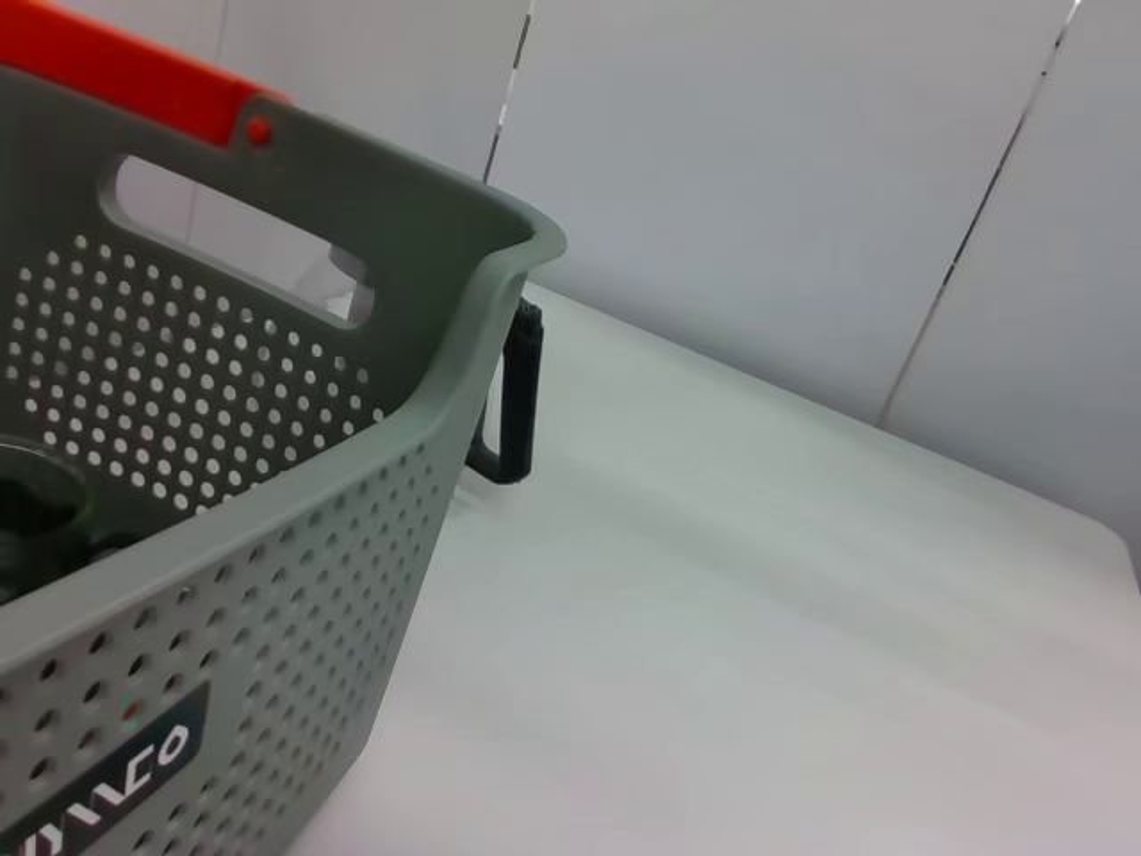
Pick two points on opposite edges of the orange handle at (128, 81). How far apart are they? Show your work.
True size ≈ 2.3 cm
Edges: (119, 106), (144, 41)
Size in the image = √((144 - 119)² + (106 - 41)²) = 70 px
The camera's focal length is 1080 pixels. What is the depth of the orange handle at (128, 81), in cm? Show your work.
Distance from the camera = focal length · true size / size in the image = 1080 · 2.3 / 70 = 35.5 cm
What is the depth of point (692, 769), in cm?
42.1
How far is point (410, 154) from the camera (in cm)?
34.4
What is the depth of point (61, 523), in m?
0.384
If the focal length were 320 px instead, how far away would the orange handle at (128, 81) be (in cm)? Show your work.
Distance from the camera = focal length · true size / size in the image = 320 · 2.3 / 70 = 10.5 cm
